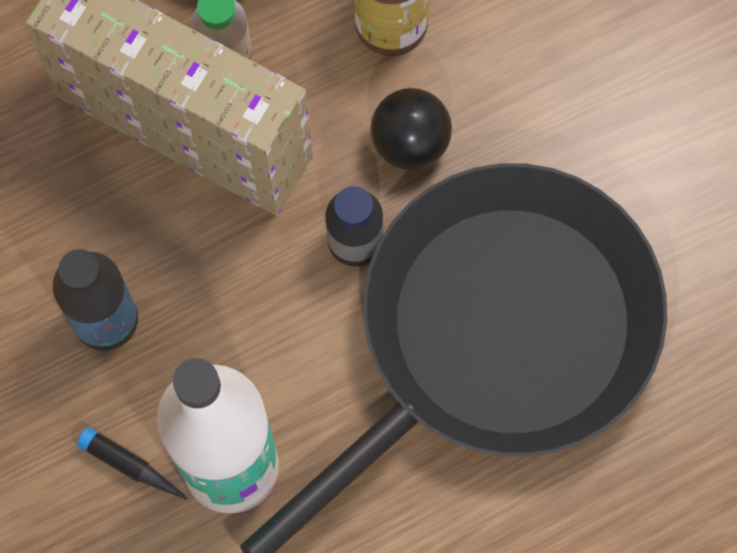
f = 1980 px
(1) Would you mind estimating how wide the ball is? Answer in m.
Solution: 0.07 meters
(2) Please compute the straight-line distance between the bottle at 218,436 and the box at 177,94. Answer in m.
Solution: 0.28 meters
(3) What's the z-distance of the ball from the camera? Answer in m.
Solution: 1.58 meters
